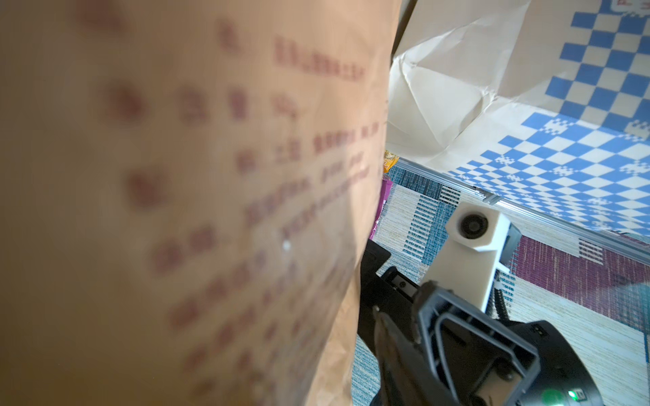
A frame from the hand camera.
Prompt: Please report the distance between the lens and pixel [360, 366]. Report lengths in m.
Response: around 0.609 m

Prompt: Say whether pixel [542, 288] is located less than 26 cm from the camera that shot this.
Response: no

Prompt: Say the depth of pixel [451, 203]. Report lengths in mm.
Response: around 774 mm

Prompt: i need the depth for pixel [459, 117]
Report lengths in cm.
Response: around 18.1 cm

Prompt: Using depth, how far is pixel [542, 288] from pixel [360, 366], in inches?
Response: around 22.1 in

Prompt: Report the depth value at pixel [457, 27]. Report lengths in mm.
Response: around 164 mm

